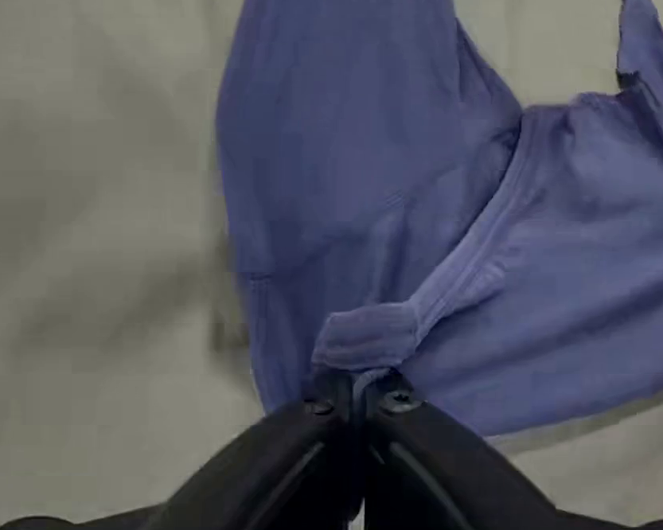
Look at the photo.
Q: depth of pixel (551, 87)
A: 28.8 centimetres.
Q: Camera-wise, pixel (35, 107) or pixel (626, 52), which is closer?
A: Pixel (35, 107).
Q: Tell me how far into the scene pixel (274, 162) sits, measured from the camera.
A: 20.1 centimetres.
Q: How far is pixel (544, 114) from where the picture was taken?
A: 26.6 centimetres.
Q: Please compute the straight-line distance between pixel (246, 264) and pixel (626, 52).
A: 41.2 centimetres.
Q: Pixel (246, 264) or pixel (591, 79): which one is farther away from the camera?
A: Pixel (591, 79).
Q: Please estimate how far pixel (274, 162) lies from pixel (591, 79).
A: 28.2 centimetres.
